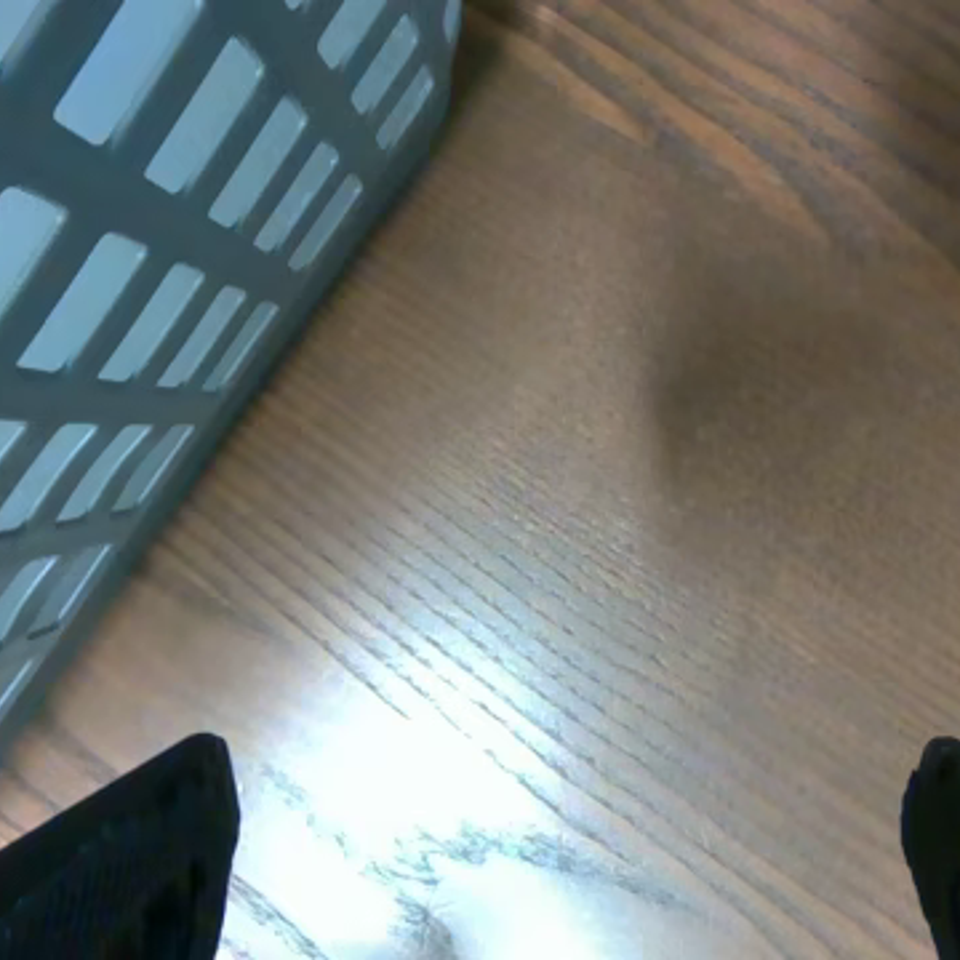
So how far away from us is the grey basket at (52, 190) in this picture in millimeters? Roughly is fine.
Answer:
The camera is 119 millimeters from the grey basket at (52, 190).
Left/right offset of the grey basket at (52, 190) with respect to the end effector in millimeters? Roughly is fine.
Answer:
That's 70 millimeters left.
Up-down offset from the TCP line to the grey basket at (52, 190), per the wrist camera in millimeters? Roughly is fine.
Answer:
Move 56 millimeters up.
